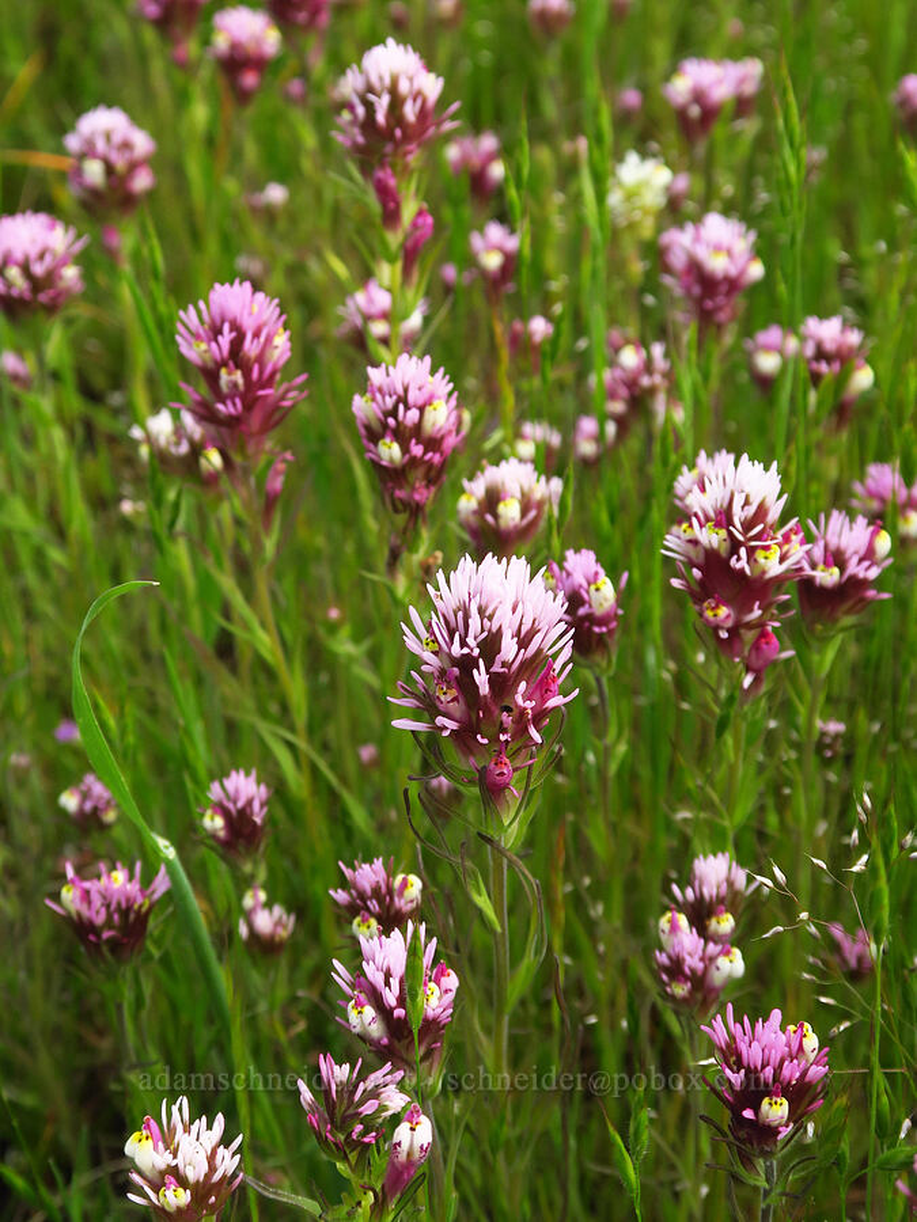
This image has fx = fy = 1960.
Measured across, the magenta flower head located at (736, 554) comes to 0.025 metres.
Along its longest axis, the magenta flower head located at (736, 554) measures 0.042 metres.
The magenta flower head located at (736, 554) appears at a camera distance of 0.350 metres.
